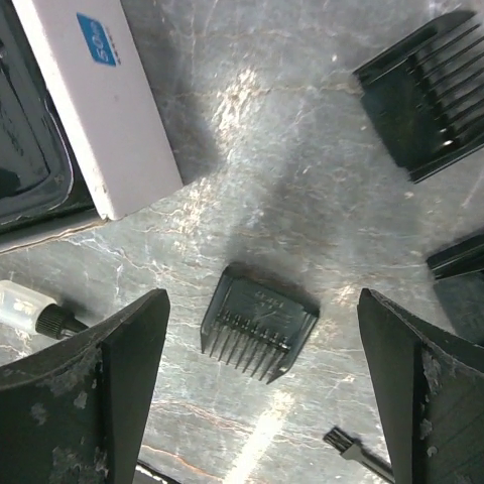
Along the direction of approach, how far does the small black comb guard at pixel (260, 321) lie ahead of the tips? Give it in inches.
0.5 in.
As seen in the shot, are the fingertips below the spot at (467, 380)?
No.
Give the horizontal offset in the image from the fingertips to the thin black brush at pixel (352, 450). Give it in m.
0.047 m right.
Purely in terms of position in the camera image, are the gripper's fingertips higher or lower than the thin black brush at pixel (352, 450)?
Higher.
